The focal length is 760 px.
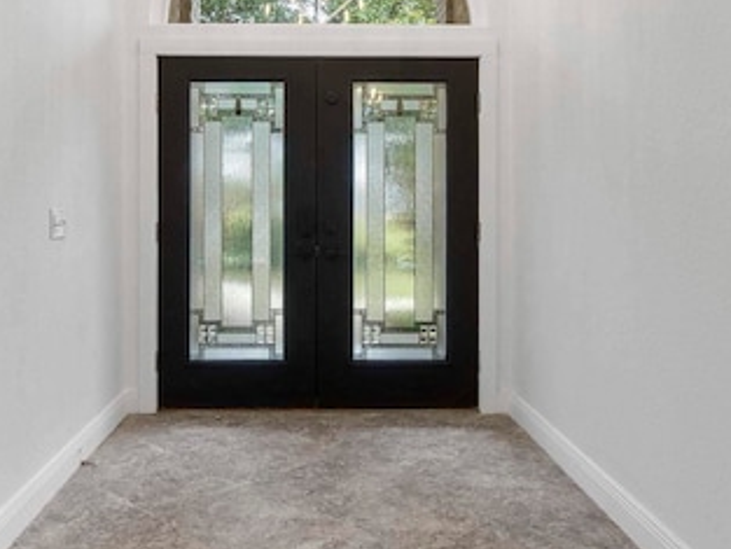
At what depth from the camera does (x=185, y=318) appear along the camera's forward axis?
432cm

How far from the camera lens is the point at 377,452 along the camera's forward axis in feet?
12.3

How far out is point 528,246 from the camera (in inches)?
160

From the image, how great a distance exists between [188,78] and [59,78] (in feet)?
3.71

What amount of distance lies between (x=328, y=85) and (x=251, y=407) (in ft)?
6.17

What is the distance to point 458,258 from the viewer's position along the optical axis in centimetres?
438

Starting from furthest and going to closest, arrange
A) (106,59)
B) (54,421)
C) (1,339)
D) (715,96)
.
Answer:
(106,59) > (54,421) > (1,339) > (715,96)

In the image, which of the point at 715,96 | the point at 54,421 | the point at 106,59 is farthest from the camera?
the point at 106,59

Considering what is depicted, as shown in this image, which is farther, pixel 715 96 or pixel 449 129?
pixel 449 129

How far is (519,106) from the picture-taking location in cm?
414

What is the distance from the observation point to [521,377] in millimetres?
4270

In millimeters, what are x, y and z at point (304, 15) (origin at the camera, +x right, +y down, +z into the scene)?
(-351, -1493, 4252)

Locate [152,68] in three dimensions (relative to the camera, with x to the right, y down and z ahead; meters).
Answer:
(-1.19, -1.15, 4.13)

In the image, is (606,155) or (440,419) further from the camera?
(440,419)

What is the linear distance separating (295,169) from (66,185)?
138 centimetres

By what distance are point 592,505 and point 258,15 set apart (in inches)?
120

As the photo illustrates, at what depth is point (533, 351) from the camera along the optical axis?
4051 mm

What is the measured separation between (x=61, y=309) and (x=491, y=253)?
91.8 inches

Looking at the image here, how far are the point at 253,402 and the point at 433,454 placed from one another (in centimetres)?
117

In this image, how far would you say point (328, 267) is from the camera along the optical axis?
14.2ft

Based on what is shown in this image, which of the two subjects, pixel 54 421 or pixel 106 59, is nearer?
pixel 54 421

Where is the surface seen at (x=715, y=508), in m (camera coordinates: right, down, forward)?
(1.00, 0.66, 2.34)

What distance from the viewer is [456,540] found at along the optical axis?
2.85 m
